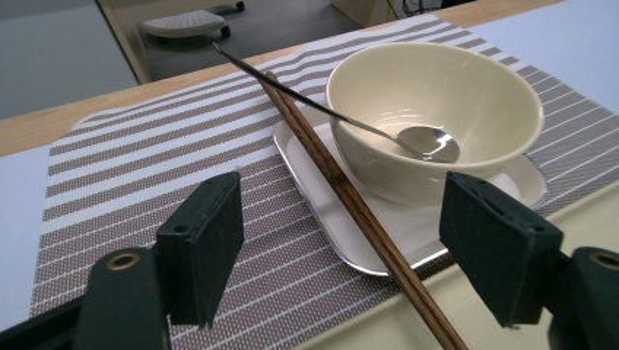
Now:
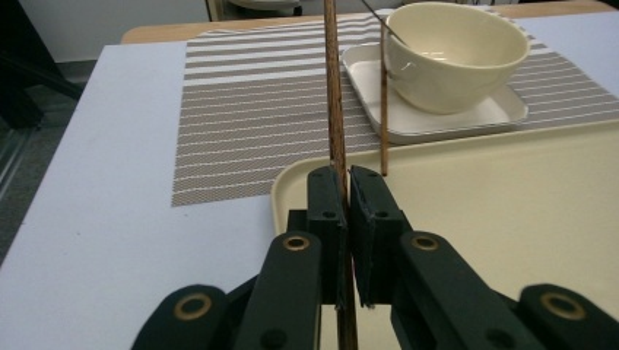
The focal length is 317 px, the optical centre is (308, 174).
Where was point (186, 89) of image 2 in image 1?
[45, 241]
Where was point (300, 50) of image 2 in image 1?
[215, 128]
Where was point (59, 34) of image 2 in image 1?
out of view
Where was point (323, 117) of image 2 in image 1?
[262, 250]
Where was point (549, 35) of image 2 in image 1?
[517, 44]
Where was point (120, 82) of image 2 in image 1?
out of view
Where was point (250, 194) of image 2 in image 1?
out of view
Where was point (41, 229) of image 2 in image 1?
out of view
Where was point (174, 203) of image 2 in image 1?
out of view
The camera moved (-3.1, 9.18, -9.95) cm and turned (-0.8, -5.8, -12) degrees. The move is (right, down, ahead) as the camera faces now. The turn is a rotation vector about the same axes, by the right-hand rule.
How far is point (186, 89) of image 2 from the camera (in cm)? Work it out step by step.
In image 1: (45, 241)
Lens distortion: small
With the camera's turn undone = (45, 241) rotated by (0.8, 5.8, 12) degrees = (88, 183)
Disparity in x = 88 − 186 = -98 px
Pixels from centre = 88 − 308 = -220 px
Depth = (focal length × move right − pixels from centre × move ahead) / disparity = (317 × (-3.1) − (-220) × (-9.95)) / (-98) = (-982.7 − 2189) / (-98) = -3171.7 / (-98) = 32.4 cm
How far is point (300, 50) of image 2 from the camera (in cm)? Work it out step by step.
In image 1: (215, 128)
Lens distortion: small
With the camera's turn undone = (215, 128) rotated by (0.8, 5.8, 12) degrees = (260, 110)
Disparity in y = 110 − 50 = 60 px
Pixels from centre = 110 − 174 = -64 px
Depth = (focal length × move down − pixels from centre × move ahead) / disparity = (317 × 9.18 − (-64) × (-9.95)) / 60 = (2910.06 − 636.8) / 60 = 2273.26 / 60 = 37.9 cm
